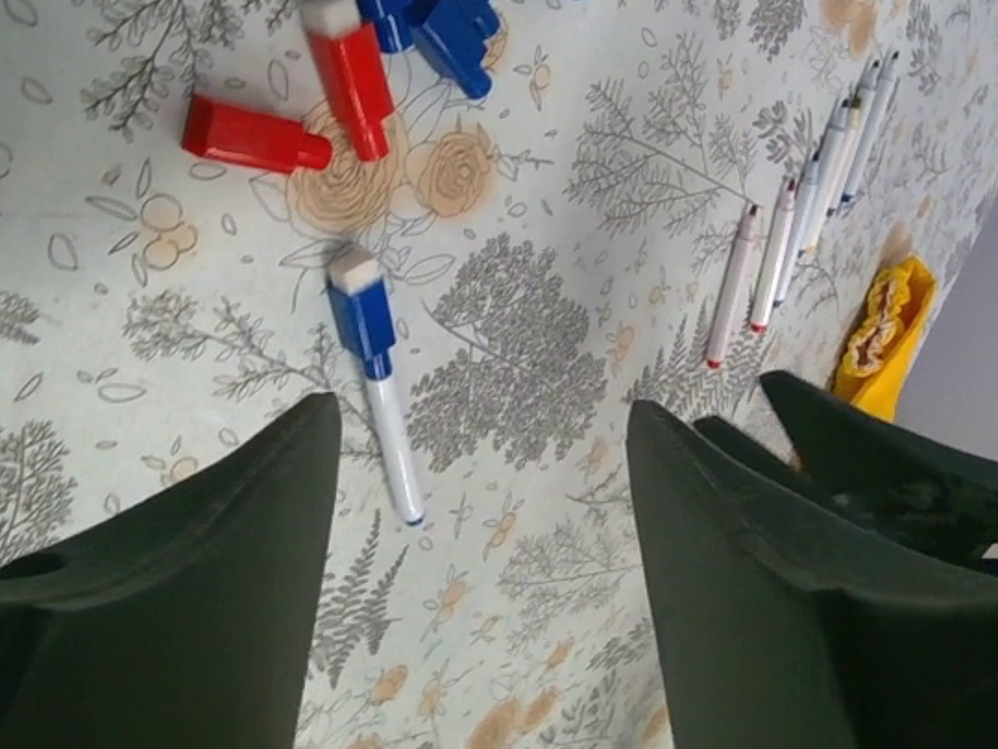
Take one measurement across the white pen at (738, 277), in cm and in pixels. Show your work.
Real size ~ 8.4 cm
Edges: (715, 366), (757, 207)
Size in pixels = sqrt((757 - 715)**2 + (366 - 207)**2) = 164 px
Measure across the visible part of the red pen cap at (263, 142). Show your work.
Real size ~ 3.4 cm
Edges: (186, 122), (329, 160)
Size in pixels = sqrt((329 - 186)**2 + (160 - 122)**2) = 148 px
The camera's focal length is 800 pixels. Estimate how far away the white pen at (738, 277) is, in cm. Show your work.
Depth = focal length * real size / size in pixels = 800 * 8.4 / 164 = 41.0 cm
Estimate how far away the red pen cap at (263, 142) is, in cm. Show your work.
Depth = focal length * real size / size in pixels = 800 * 3.4 / 148 = 18.4 cm
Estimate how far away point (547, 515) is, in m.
0.365
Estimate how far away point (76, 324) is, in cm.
17.7
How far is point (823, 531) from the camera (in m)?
0.084
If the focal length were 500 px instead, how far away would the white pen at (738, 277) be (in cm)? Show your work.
Depth = focal length * real size / size in pixels = 500 * 8.4 / 164 = 25.6 cm
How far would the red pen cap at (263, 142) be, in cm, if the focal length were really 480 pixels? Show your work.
Depth = focal length * real size / size in pixels = 480 * 3.4 / 148 = 11.0 cm
